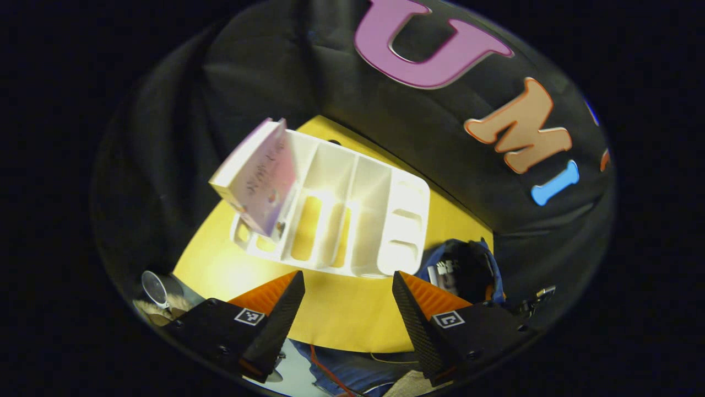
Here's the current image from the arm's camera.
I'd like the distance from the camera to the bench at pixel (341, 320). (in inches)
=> Approximately 14 inches
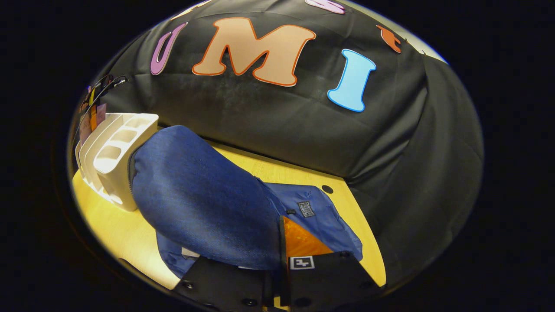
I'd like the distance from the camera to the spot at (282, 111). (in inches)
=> Approximately 18 inches
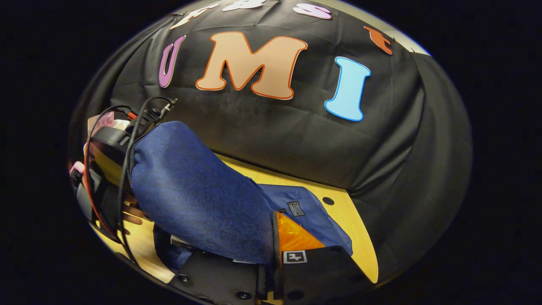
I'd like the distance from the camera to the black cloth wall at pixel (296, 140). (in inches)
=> Approximately 19 inches
